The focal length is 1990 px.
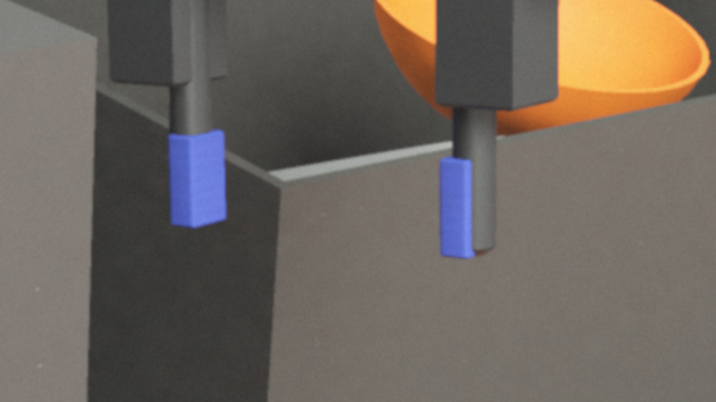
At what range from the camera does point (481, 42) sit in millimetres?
433

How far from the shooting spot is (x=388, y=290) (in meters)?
0.646

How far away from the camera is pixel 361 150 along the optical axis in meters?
1.166

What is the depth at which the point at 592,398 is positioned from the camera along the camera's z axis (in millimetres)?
732

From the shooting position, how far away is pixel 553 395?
0.717m
